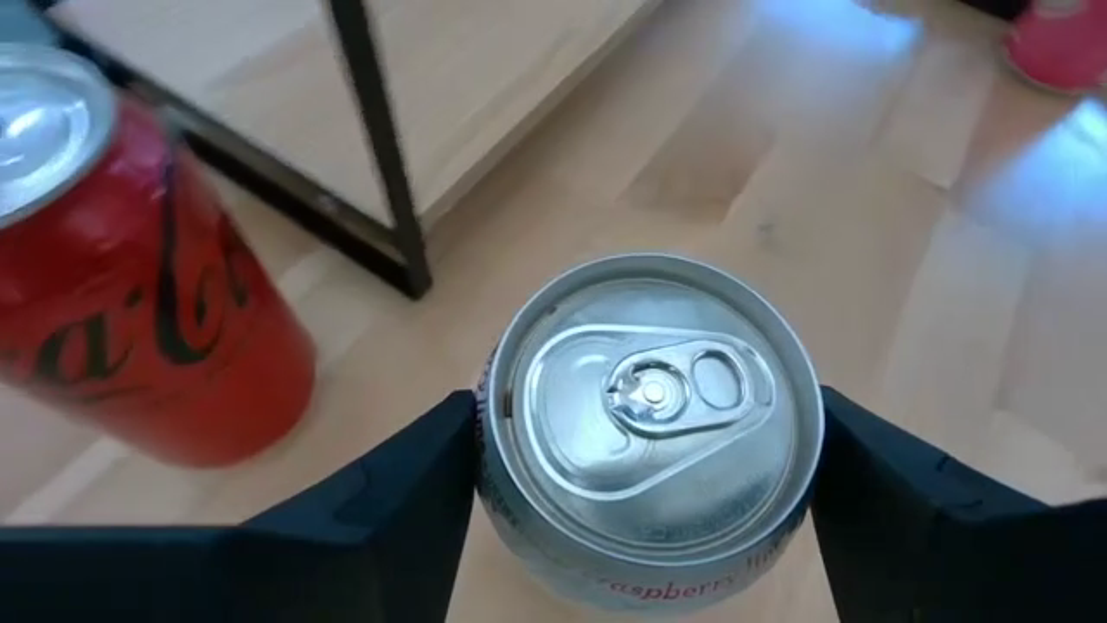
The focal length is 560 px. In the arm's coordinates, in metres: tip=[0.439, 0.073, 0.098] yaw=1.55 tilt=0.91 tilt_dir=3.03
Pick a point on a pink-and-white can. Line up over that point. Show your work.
Pink-and-white can: at (649, 407)
Going straight down, the gripper lands at: (610, 415)
Gap right in the picture ≈ 0.001 m
Gap up in the picture ≈ -0.007 m
Picture right, in the arm's axes = (cos(yaw), sin(yaw)) = (cos(1.55), sin(1.55)) = (0.021, 1.000)
Picture up, in the arm's axes = (-sin(yaw), cos(yaw)) = (-1.000, 0.021)
Move = gap right * picture right + gap up * picture up = 0.001 * (0.021, 1.000) + (-0.007) * (-1.000, 0.021) = (0.007, 0.001) m
New position = tip + move = (0.439, 0.073) + (0.007, 0.001) = (0.446, 0.074) m
Distance to move = sqrt(0.007^2 + 0.001^2) = 0.007 m
Already lined up (within 0.02 m)? 0.007 < 0.02, so yes
